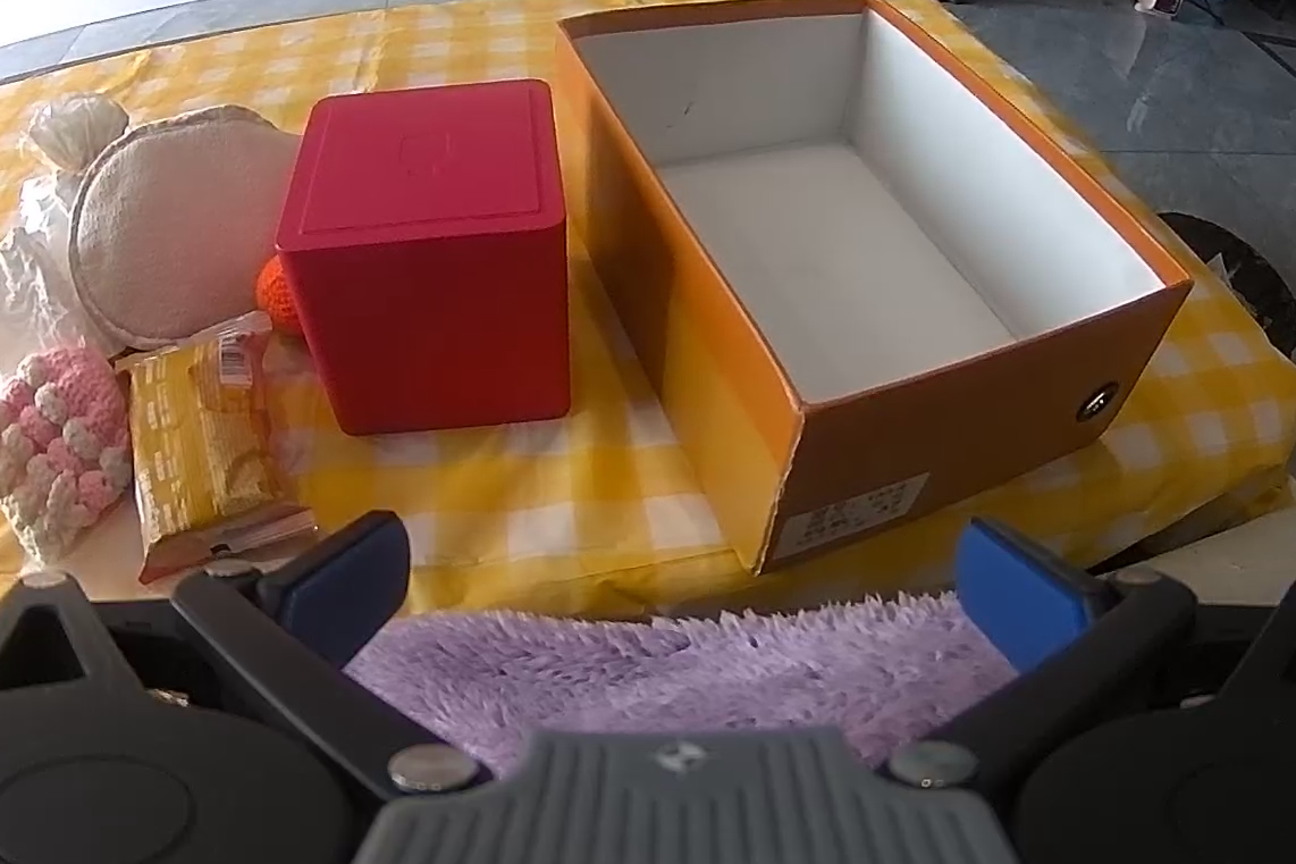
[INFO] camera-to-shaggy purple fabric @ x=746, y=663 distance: 0.212 m.
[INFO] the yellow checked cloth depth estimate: 0.365 m.
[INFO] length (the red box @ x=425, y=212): 0.160 m.
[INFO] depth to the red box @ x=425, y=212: 0.321 m.
